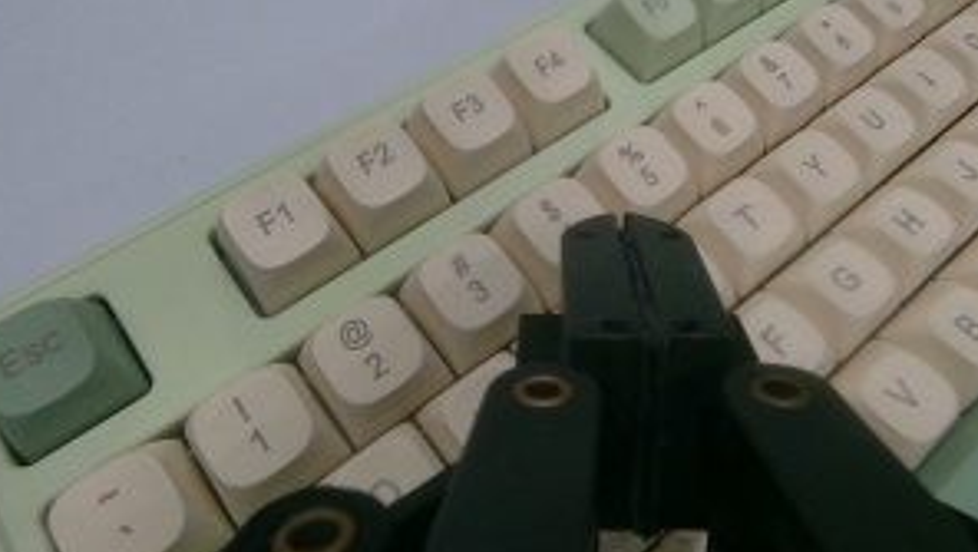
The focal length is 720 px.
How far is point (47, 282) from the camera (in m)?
0.115
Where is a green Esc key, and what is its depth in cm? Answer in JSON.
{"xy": [57, 371], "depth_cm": 10.0}
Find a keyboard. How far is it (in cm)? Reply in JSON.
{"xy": [906, 87], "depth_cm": 14.8}
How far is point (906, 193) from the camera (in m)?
0.134
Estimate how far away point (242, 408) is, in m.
0.101
